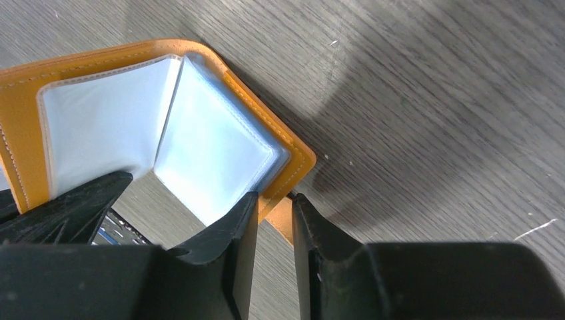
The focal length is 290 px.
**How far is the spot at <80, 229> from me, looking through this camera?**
6.4 in.

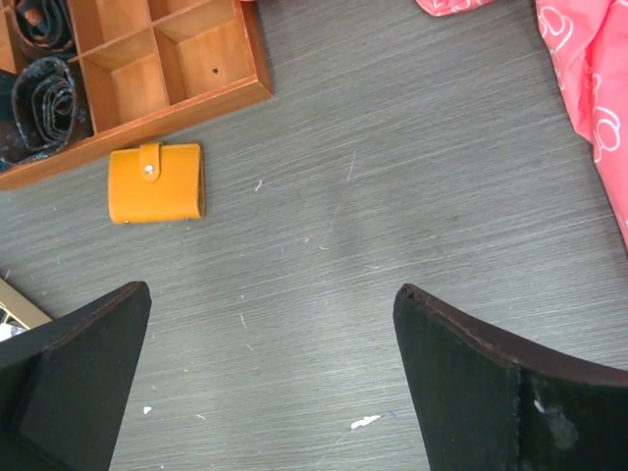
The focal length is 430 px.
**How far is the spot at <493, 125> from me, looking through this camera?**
14.8 in.

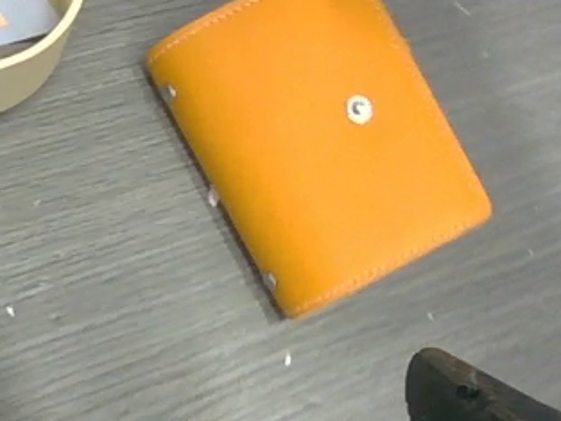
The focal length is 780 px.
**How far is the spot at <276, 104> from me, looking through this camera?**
10.3 in.

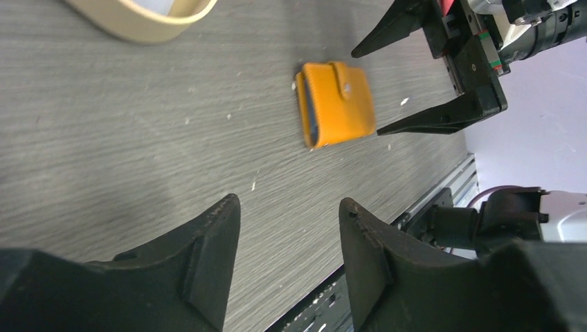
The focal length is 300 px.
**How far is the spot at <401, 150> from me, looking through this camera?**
16.8 in.

